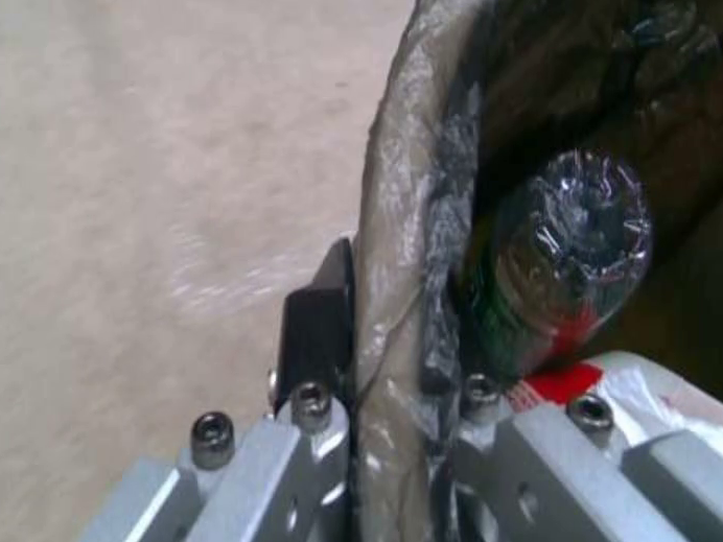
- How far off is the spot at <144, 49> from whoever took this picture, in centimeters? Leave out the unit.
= 69.4
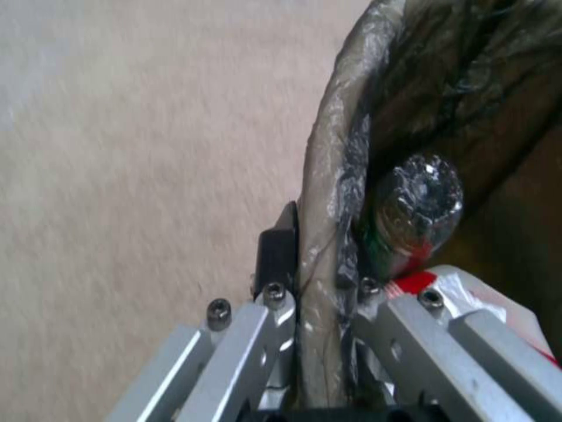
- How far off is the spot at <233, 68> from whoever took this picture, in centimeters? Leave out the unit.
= 70.5
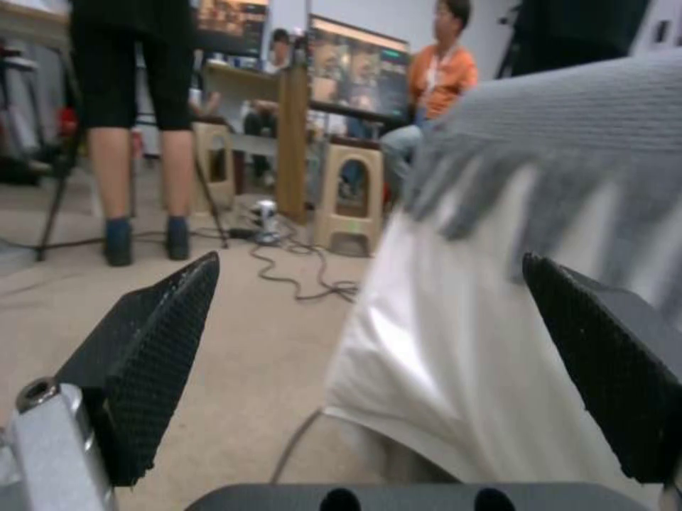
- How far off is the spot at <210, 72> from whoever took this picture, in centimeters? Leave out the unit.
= 228.1
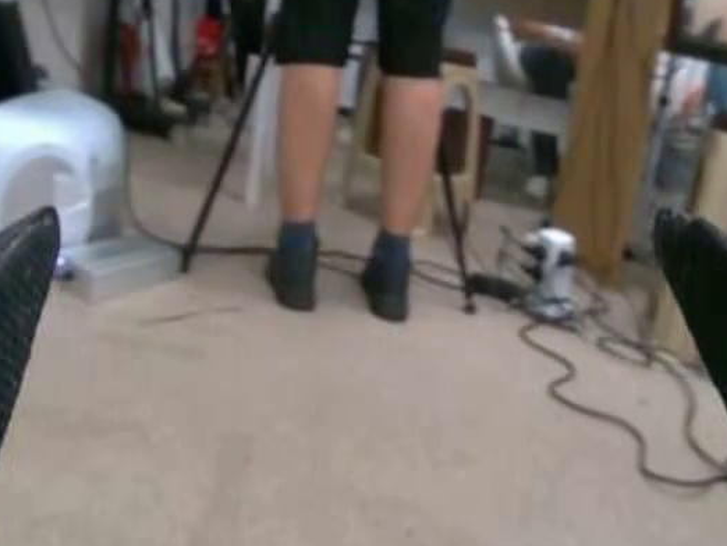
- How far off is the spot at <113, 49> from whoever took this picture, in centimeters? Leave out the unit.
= 232.5
